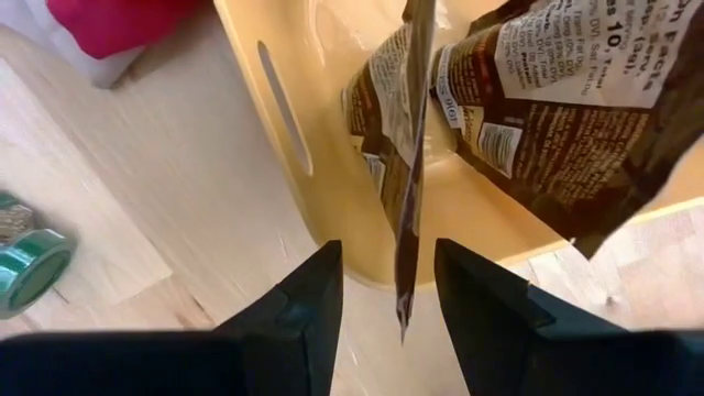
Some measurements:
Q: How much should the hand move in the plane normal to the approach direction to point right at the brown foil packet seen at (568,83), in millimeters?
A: 55 millimeters to the right; 51 millimeters up.
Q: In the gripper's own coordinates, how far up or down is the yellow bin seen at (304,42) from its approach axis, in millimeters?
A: 65 millimeters up.
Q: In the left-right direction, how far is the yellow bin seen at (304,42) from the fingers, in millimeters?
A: 33 millimeters to the left.
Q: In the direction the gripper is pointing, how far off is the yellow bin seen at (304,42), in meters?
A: About 0.086 meters.
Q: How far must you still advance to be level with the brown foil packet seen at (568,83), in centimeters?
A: About 1.8 centimeters.
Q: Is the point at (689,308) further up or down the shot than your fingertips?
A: Down.
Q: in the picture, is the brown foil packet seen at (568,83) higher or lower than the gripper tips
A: Higher.
